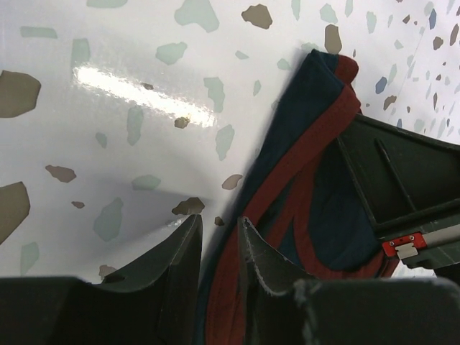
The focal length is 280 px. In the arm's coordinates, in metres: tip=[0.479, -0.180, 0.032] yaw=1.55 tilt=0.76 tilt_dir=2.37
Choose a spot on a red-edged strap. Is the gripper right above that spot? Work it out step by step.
Red-edged strap: at (224, 330)
Spot straight below the gripper: (204, 209)
Error right in the image ~ 0.011 m
Error up in the image ~ -0.094 m
Image right, in the arm's axes = (cos(yaw), sin(yaw)) = (cos(1.55), sin(1.55)) = (0.021, 1.000)
Image up, in the arm's axes = (-sin(yaw), cos(yaw)) = (-1.000, 0.021)
Move = error right * image right + error up * image up = 0.011 * (0.021, 1.000) + (-0.094) * (-1.000, 0.021) = (0.094, 0.009) m
Goal = tip + move = (0.479, -0.180) + (0.094, 0.009) = (0.573, -0.171) m
Length of the move = sqrt(0.094**2 + 0.009**2) = 0.094 m
Lined up (within 0.02 m)? 0.094 >= 0.02, so no
